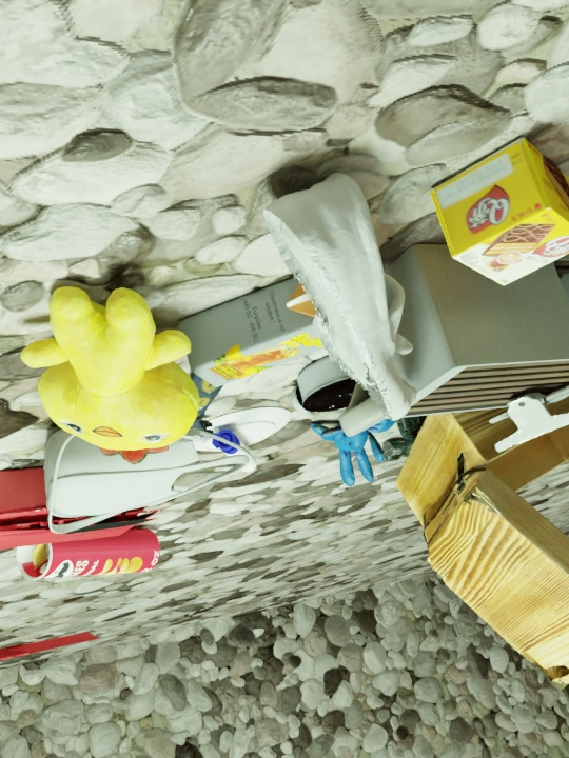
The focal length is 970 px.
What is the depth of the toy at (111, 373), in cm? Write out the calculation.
Edge pixels: (20, 353), (188, 353)
Physical size across the view ≈ 13.7 cm
Size in the image = 188 − 20 = 168 px
Distance from the camera = focal length × physical size / size in the image = 970 × 13.7 / 168 = 79.1 cm
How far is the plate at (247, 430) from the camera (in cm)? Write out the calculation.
Edge pixels: (193, 442), (291, 416)
Physical size across the view ≈ 12.2 cm
Size in the image = √((291 − 193)² + (442 − 416)²) = 101 px
Distance from the camera = focal length × physical size / size in the image = 970 × 12.2 / 101 = 117.2 cm
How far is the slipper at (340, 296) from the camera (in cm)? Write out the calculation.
Edge pixels: (307, 188), (406, 416)
Physical size across the view ≈ 19.0 cm
Size in the image = √((406 − 307)² + (416 − 188)²) = 249 px
Distance from the camera = focal length × physical size / size in the image = 970 × 19.0 / 249 = 74.0 cm
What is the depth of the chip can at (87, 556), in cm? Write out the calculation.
Edge pixels: (17, 561), (159, 548)
Physical size across the view ≈ 21.0 cm
Size in the image = √((159 − 17)² + (561 − 548)²) = 143 px
Distance from the camera = focal length × physical size / size in the image = 970 × 21.0 / 143 = 142.4 cm
